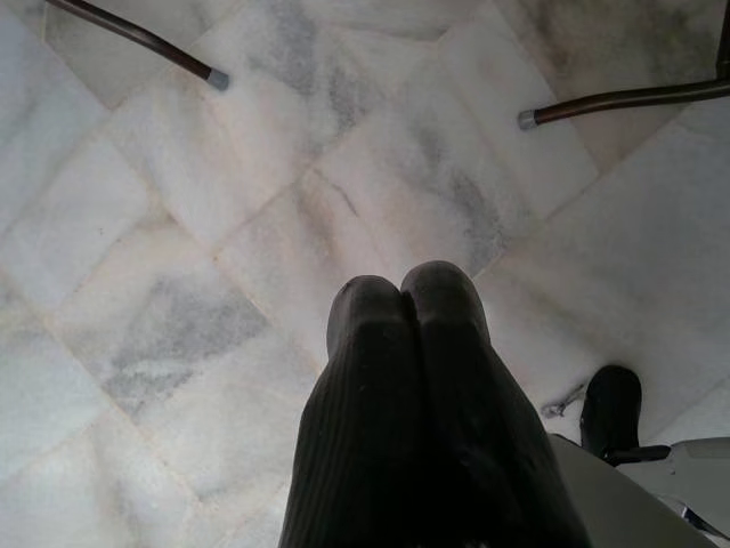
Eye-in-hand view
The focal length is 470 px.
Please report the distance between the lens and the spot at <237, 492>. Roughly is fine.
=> 66cm
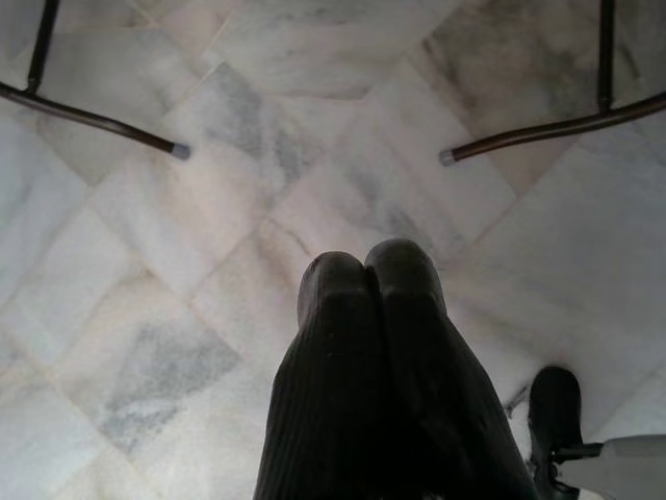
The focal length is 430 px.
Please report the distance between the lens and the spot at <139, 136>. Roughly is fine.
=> 70cm
